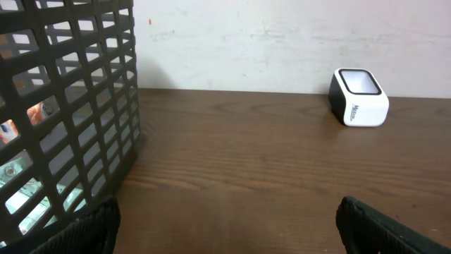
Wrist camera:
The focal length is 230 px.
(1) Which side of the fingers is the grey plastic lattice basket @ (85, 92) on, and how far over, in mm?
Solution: 129 millimetres to the left
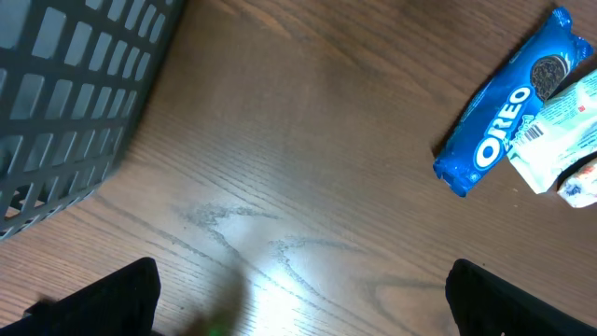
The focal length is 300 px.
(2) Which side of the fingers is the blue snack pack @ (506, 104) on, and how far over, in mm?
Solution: 202 millimetres to the right
